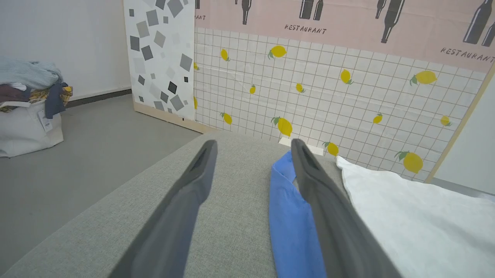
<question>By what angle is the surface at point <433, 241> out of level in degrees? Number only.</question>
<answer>1</answer>
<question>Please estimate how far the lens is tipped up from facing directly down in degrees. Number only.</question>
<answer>65</answer>
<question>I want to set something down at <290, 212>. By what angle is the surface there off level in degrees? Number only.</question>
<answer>13</answer>
